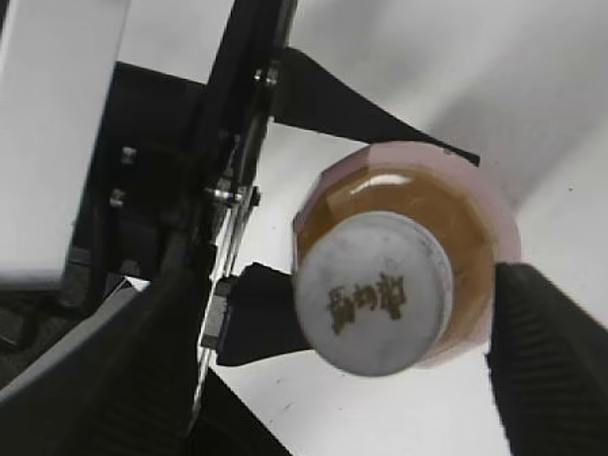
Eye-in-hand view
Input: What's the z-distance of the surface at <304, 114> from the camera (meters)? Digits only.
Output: 0.22
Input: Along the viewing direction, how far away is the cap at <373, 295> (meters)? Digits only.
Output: 0.13
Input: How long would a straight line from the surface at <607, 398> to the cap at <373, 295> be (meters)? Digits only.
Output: 0.06
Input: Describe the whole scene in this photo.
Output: A brownish-orange, rounded container with a whitish cap sits between the dark parts of a gripper. Behind it is a plain, pale surface with soft shadows. Black and metallic gripper parts fill much of the left side, and a blurry dark shape is at the lower right.
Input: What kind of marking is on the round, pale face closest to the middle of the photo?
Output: Dark, blurry, brownish marks
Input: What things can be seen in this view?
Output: A brownish-orange container with a whitish cap, black and metallic gripper parts, and a pale surface.
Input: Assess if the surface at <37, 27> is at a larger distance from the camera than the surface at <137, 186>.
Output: no
